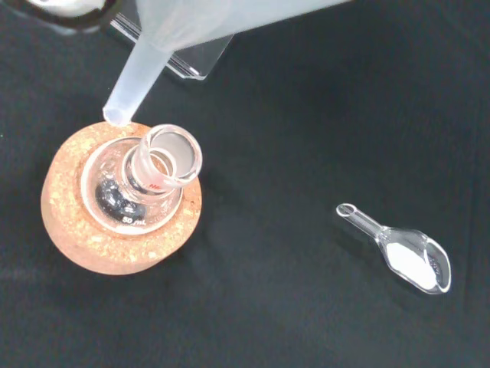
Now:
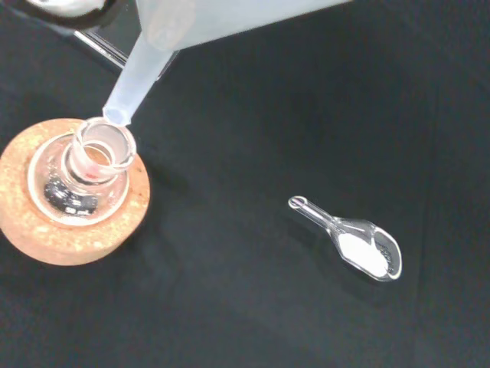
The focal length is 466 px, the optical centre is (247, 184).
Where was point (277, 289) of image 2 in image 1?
[325, 301]
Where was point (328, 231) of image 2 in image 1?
[377, 240]
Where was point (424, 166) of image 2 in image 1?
[468, 172]
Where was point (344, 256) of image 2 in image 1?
[392, 267]
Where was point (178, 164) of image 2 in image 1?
[225, 168]
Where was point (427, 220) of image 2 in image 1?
[473, 228]
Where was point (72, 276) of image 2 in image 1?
[121, 286]
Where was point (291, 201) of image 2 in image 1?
[339, 208]
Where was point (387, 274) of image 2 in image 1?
[436, 286]
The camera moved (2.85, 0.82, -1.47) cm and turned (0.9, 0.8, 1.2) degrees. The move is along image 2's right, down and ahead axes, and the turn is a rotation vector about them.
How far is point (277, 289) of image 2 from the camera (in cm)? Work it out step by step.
In image 1: (325, 301)
Lens distortion: small
Without the rotation = (325, 301) rotated by (-0.9, -0.8, -1.2) degrees = (321, 307)
Disparity in x = 321 - 277 = 44 px
Pixels from centre = 321 - 247 = 74 px
Depth = (focal length * move right - pixels from centre * move ahead) / disparity = (466 * 2.85 - 74 * (-1.47)) / 44 = (1328.1 - (-108.78)) / 44 = 1436.88 / 44 = 32.7 cm
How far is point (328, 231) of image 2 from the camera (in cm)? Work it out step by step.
In image 1: (377, 240)
Lens distortion: small
Without the rotation = (377, 240) rotated by (-0.9, -0.8, -1.2) degrees = (371, 245)
Disparity in x = 371 - 328 = 43 px
Pixels from centre = 371 - 247 = 124 px
Depth = (focal length * move right - pixels from centre * move ahead) / disparity = (466 * 2.85 - 124 * (-1.47)) / 43 = (1328.1 - (-182.28)) / 43 = 1510.38 / 43 = 35.1 cm
